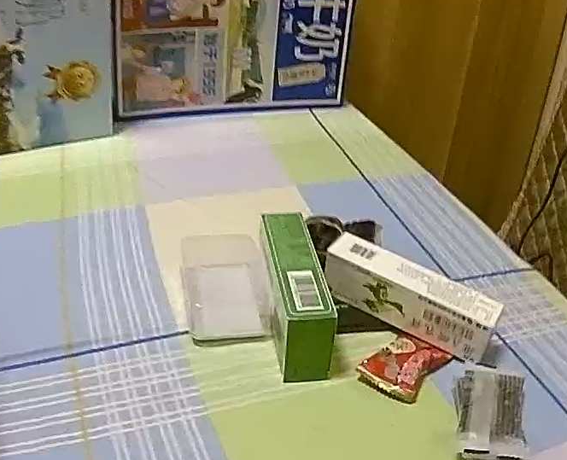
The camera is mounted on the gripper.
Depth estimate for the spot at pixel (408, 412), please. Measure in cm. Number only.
38.3

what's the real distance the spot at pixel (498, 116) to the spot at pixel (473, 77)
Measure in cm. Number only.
10.9

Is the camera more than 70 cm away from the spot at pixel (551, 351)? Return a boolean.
false

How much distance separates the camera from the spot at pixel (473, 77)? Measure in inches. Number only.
39.2

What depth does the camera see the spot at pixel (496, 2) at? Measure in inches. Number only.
36.9

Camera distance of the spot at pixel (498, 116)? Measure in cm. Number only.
106.8

